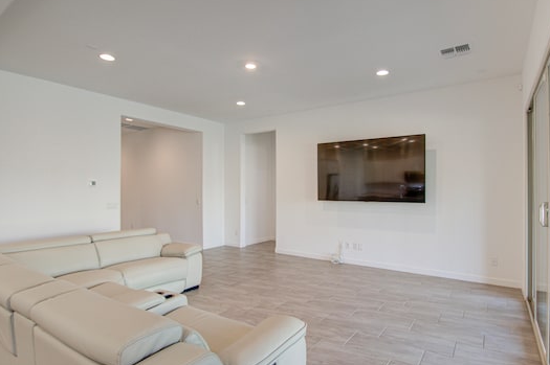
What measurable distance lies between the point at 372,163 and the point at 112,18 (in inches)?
148

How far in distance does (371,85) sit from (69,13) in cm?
349

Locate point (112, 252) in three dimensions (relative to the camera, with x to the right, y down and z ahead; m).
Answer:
(-1.92, 0.84, 3.84)

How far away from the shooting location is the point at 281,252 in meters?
6.29

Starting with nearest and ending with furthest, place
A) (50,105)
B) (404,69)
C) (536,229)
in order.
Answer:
(536,229)
(404,69)
(50,105)

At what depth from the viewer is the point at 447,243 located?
4372 mm

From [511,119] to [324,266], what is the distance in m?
3.46

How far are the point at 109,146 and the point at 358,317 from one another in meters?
4.50

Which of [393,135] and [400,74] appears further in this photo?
[393,135]

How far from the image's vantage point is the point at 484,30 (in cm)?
281

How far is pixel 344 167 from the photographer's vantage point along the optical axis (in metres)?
5.23

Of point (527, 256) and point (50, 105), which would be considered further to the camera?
point (50, 105)

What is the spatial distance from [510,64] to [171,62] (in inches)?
156

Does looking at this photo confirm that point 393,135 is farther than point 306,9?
Yes

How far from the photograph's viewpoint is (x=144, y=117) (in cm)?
570

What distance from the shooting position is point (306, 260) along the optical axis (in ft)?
18.6

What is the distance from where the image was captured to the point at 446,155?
14.5 ft

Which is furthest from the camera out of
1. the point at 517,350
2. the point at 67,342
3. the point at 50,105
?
the point at 50,105

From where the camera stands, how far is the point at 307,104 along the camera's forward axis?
550 cm

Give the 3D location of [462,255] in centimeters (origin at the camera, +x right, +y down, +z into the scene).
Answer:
(268, 105, 425)

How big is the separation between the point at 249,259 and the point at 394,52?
4178 millimetres

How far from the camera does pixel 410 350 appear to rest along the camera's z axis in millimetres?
2456

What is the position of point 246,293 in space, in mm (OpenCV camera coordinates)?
(-350, 1419, 3978)
